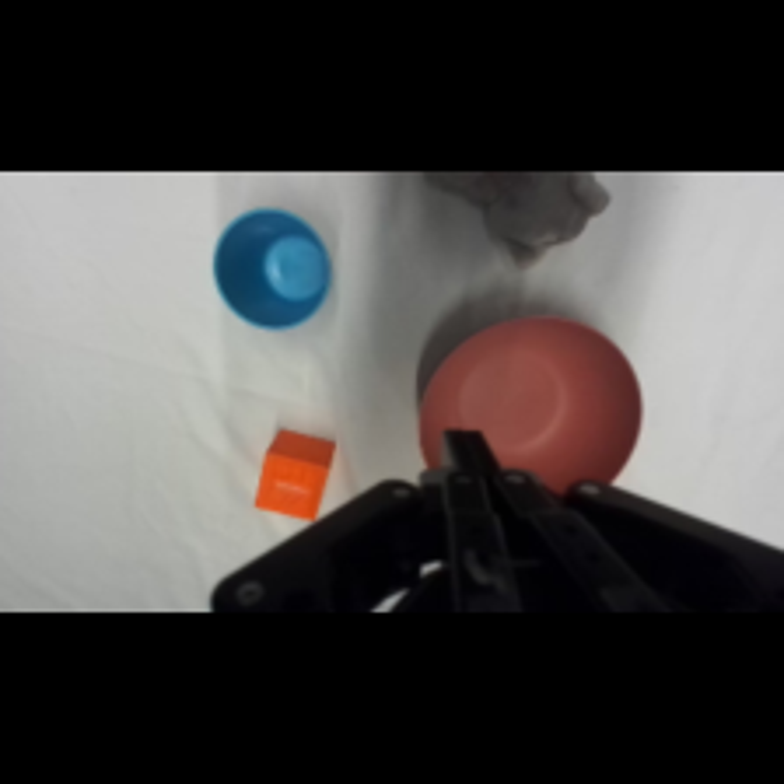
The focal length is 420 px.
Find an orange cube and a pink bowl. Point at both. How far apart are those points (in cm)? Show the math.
Orange cube: at (295, 474), depth ≈ 36.1 cm
Pink bowl: at (533, 404), depth ≈ 38.9 cm
Gap in the image plane ≈ 22.0 cm
Depth gap = 38.9 - 36.1 = 2.8 cm
Distance = √(gap in the image plane² + depth gap²) = √(22.0² + 2.8²) = 22.2 cm
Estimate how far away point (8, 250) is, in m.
0.357
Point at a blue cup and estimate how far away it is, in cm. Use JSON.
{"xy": [274, 267], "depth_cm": 35.7}
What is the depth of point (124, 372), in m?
0.387
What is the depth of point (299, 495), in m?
0.366
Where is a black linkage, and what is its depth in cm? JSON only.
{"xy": [463, 533], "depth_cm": 9.1}
